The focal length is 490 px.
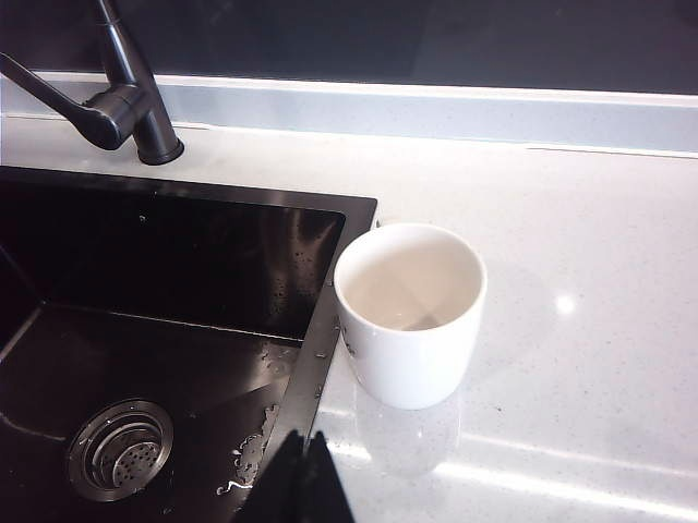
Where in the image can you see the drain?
(119, 452)

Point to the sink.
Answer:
(163, 328)

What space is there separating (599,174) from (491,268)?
0.166 meters

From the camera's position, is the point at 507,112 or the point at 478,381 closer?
the point at 478,381

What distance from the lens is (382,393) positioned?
314 mm

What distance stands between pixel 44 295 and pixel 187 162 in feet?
0.619

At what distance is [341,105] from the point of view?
1.690 ft

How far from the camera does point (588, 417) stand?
0.309 m

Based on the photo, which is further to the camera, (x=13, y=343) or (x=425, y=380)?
(x=13, y=343)

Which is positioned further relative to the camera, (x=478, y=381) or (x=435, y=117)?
(x=435, y=117)

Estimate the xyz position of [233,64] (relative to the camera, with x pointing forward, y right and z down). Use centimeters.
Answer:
(52.7, -12.8, -20.7)

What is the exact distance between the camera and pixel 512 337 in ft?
1.160

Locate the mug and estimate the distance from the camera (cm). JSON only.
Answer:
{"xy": [409, 312], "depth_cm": 35.8}

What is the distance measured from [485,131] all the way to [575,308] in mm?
220

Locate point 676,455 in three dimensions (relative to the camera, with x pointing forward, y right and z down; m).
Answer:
(0.289, 0.187, 0.114)

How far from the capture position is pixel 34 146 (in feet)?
1.894

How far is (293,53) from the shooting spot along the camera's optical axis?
50.5cm

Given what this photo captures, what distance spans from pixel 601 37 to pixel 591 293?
0.236m

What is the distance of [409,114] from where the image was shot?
50.9 cm

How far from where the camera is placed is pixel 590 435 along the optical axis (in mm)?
301
